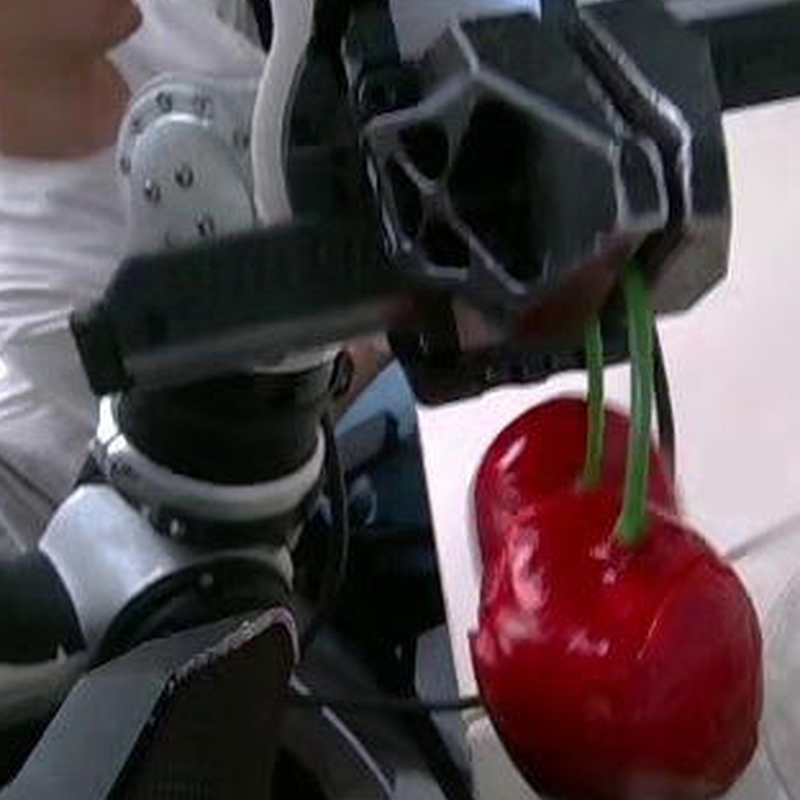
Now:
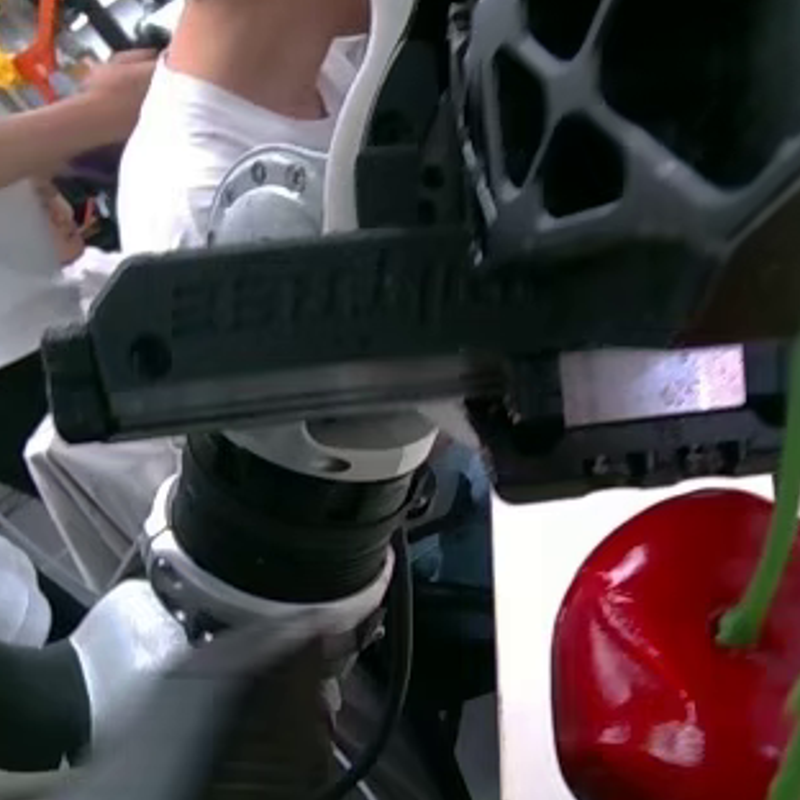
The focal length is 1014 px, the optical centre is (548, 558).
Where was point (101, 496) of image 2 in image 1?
[29, 470]
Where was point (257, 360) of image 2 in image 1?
moved
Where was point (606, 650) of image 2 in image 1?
moved
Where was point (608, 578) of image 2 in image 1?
moved
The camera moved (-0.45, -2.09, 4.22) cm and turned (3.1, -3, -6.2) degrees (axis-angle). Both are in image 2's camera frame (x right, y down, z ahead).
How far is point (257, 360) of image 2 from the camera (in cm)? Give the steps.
Match in image 1: it moved, so can't triangulate
Estimated depth ~ 10.2 cm
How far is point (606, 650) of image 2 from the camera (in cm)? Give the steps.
Match in image 1: it moved, so can't triangulate
Estimated depth ~ 9.2 cm
